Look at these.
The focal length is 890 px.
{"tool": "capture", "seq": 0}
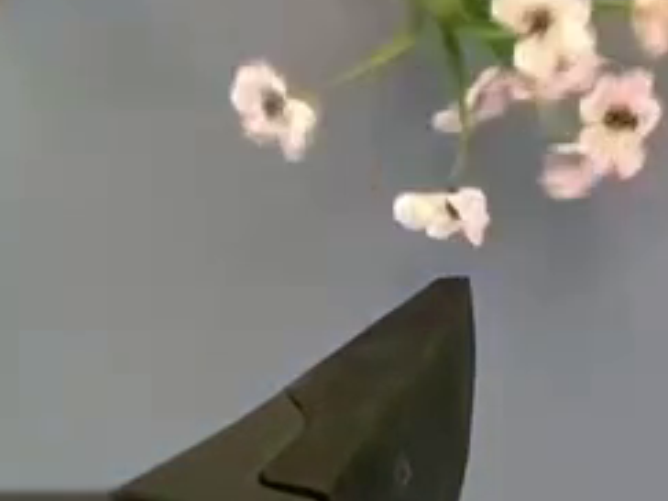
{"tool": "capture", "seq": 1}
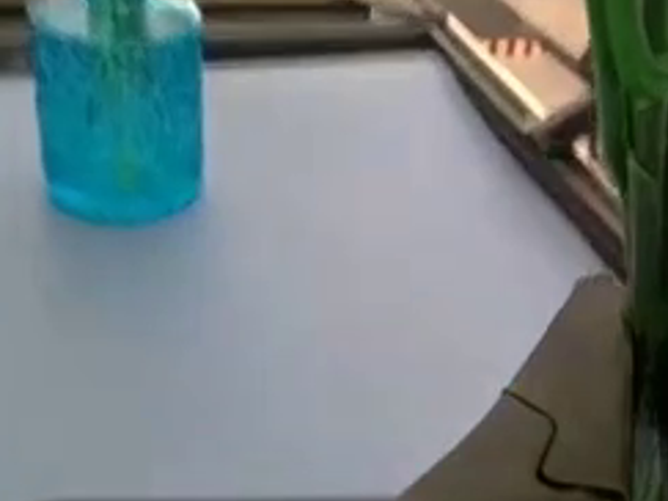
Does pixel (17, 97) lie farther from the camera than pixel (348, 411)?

Yes

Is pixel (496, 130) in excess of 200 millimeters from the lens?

Yes

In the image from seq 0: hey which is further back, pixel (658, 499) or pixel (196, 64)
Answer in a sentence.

Pixel (196, 64) sits farther back.

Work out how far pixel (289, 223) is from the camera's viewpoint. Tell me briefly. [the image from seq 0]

Maybe 370 millimeters.

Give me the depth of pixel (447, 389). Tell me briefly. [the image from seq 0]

87 millimeters from the camera.

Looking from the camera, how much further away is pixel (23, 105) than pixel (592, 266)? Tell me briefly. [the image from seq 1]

Around 76 millimeters, I think.

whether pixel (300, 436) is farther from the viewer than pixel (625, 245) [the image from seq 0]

No

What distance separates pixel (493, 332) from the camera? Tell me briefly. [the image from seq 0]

Around 313 millimeters.

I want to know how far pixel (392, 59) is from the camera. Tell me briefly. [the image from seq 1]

Maybe 542 millimeters.

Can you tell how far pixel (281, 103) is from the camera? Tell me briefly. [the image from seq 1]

Estimated at 487 millimeters.

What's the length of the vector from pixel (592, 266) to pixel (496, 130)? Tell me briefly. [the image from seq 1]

Roughly 115 millimeters in a straight line.

